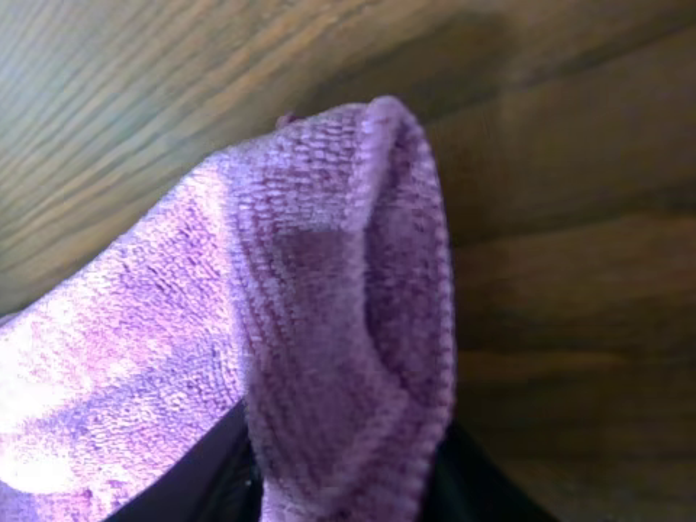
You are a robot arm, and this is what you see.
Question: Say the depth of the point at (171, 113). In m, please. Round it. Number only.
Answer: 0.13

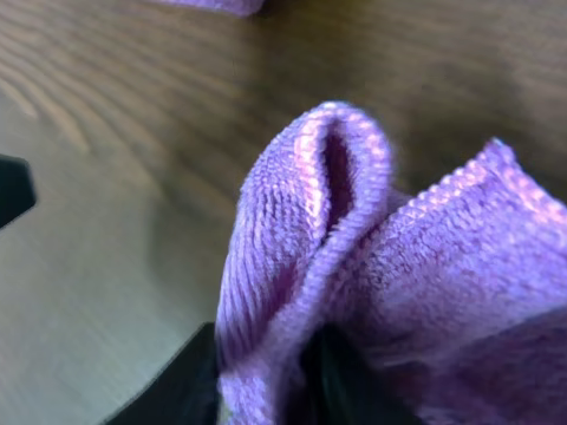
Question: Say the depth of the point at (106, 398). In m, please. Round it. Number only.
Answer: 0.18

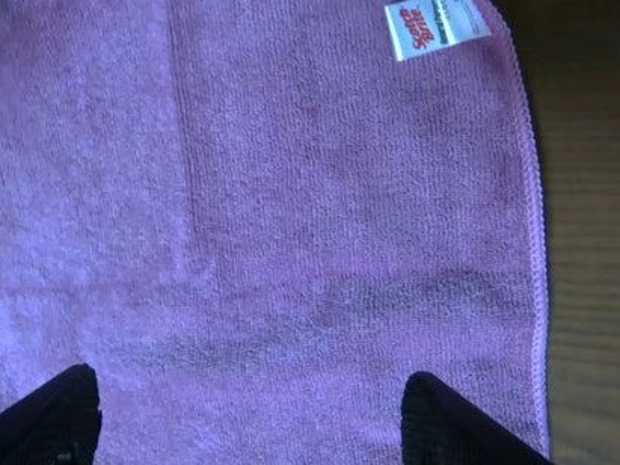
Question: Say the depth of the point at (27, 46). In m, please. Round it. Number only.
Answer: 0.22

